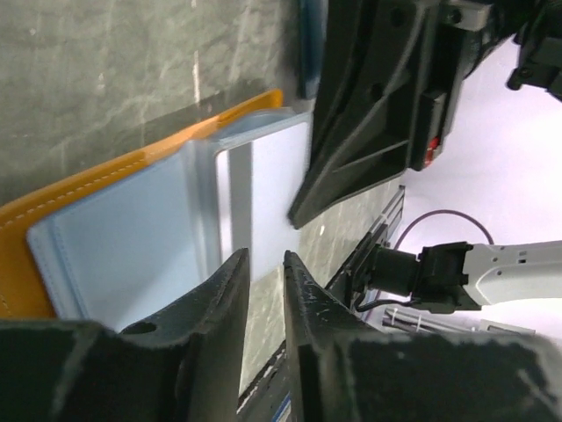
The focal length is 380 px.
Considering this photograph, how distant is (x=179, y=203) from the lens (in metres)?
0.15

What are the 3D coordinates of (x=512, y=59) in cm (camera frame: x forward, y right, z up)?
(63.7, 39.2, 25.7)

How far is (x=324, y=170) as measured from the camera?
19.7 cm

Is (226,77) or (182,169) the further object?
(226,77)

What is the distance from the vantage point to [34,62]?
10.4cm

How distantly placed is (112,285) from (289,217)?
0.10 m

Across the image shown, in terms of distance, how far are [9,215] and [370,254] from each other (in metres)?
0.48

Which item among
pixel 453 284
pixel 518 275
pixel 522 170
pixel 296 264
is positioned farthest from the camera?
pixel 522 170

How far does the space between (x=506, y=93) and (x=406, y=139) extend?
57.6 centimetres

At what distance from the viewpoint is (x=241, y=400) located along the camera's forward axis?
263 millimetres

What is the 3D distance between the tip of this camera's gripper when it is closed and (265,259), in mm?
60

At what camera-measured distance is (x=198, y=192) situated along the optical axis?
0.16 metres

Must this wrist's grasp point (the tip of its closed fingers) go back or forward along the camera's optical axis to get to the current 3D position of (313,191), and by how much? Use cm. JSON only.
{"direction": "forward", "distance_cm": 5.2}

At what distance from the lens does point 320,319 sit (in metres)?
0.08

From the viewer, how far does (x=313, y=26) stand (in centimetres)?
24.1

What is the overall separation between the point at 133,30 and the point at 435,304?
0.47m

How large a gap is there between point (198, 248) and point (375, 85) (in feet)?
0.37

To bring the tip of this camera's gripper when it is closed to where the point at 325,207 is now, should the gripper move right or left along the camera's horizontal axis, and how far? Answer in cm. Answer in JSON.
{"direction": "right", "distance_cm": 3.1}

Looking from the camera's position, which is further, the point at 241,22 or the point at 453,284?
the point at 453,284

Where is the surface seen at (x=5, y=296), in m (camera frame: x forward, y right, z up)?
(0.103, -0.075, -0.023)

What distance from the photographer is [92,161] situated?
126 millimetres

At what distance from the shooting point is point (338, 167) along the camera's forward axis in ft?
0.67

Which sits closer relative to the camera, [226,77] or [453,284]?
[226,77]

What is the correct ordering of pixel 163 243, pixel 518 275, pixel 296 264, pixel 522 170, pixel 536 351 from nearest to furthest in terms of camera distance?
pixel 536 351 → pixel 296 264 → pixel 163 243 → pixel 518 275 → pixel 522 170

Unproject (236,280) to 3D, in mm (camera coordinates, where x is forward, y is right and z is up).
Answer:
(108, -13, -20)

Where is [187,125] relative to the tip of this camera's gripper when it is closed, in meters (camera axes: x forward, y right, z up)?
(0.015, -0.035, 0.055)

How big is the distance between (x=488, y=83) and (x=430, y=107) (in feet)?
1.89
